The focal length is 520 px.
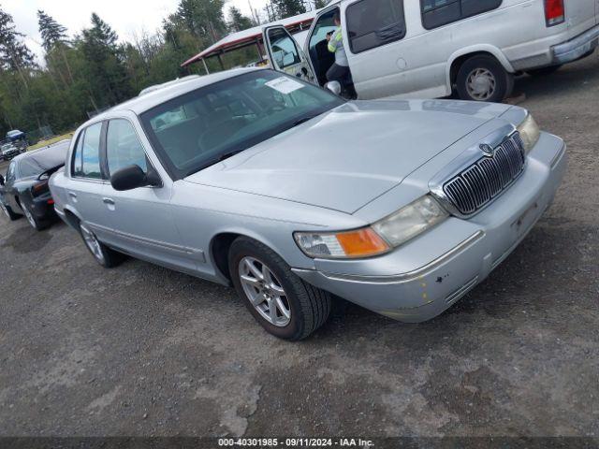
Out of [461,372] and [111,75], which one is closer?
[461,372]

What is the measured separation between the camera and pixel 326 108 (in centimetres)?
394

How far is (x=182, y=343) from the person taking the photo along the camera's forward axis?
142 inches

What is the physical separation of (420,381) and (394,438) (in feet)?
1.24

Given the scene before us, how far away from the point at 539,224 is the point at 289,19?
2251cm

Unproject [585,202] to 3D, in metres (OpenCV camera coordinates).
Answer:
(2.13, -0.16, 3.84)

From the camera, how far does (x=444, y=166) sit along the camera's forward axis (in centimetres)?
261

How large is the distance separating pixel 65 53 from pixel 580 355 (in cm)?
8910

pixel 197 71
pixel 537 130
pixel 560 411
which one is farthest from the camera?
pixel 197 71

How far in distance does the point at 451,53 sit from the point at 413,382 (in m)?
5.33

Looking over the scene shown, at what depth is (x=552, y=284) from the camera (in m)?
3.00

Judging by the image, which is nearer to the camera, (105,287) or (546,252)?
(546,252)

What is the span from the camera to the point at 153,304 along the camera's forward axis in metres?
4.38

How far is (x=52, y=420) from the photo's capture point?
3.15 metres

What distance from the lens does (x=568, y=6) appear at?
5.91m

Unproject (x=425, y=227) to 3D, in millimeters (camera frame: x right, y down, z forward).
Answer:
(597, 16, 2449)

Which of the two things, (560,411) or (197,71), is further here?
(197,71)

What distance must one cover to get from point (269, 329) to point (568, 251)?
1964 millimetres

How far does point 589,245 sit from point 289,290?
197cm

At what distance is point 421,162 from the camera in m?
2.66

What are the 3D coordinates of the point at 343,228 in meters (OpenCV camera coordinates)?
(0.20, 0.02, 2.40)

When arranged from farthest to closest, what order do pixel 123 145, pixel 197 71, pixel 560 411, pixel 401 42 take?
pixel 197 71 > pixel 401 42 > pixel 123 145 > pixel 560 411

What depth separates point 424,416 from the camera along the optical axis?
7.67 feet
